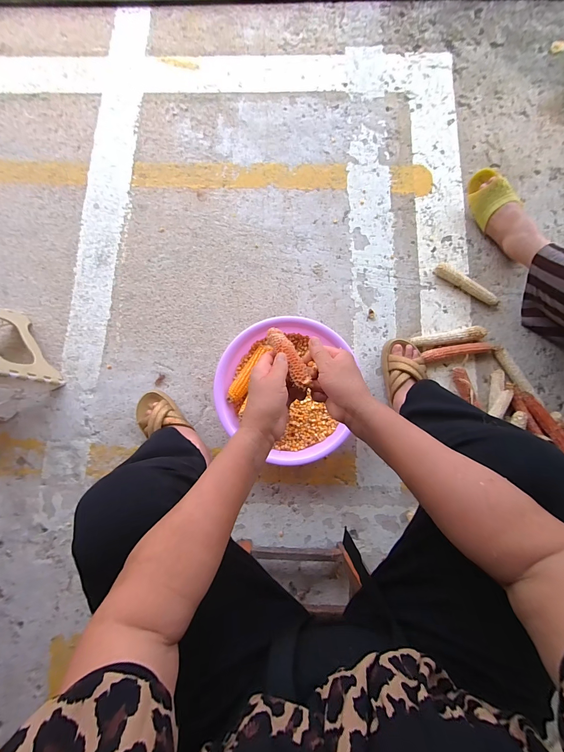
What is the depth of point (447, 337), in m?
0.764
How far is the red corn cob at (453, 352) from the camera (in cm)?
77.6
